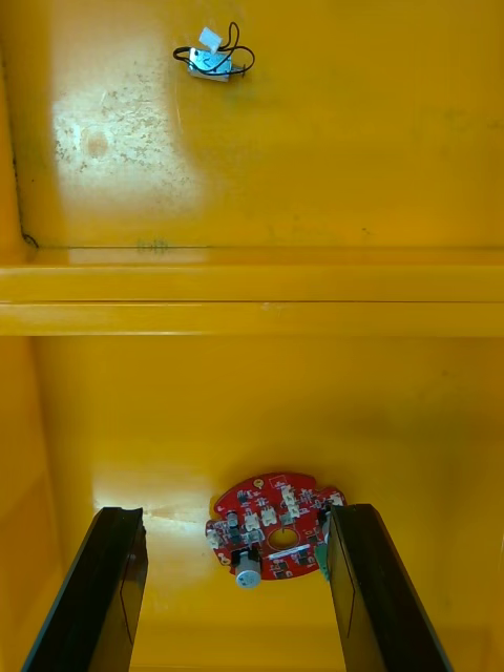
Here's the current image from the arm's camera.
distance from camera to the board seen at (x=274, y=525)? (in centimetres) 25.7 cm
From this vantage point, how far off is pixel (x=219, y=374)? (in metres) 0.248 m
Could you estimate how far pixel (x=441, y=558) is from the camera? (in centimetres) 27.5 cm
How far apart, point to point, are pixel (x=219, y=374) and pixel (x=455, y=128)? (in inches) 7.3 in
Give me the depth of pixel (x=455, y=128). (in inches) 8.4 in
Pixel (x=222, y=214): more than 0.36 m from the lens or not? no
